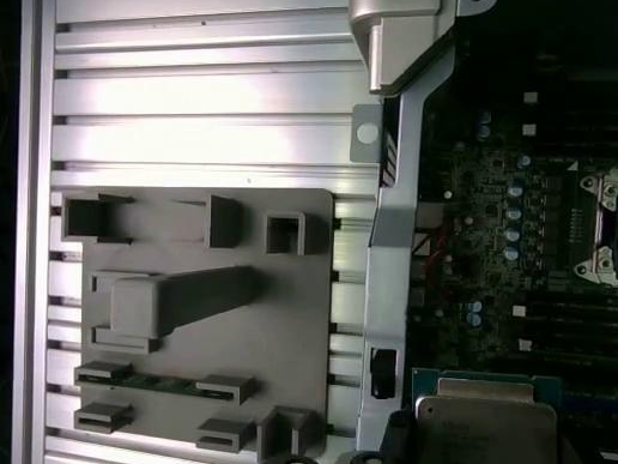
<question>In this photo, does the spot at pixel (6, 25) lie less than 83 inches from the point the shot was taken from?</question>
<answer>Yes.</answer>
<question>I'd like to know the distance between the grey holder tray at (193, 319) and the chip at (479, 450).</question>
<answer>7.5 inches.</answer>
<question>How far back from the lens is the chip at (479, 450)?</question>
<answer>4.6 inches.</answer>
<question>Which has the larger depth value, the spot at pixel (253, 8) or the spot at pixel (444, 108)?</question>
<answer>The spot at pixel (253, 8).</answer>
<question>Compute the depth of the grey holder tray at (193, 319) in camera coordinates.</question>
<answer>10.8 inches.</answer>
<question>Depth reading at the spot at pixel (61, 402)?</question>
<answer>16.6 inches.</answer>
